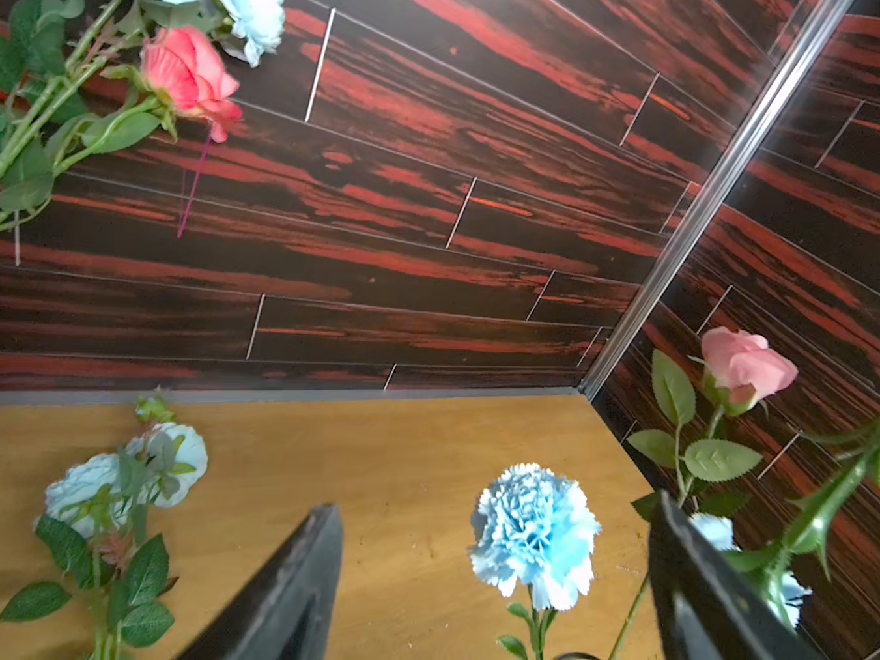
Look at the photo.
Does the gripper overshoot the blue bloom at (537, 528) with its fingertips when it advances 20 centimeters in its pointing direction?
Yes
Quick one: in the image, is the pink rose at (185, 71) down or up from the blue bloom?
up
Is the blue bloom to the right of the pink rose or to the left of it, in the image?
right
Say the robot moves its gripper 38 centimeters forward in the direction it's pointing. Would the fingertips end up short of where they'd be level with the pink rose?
No
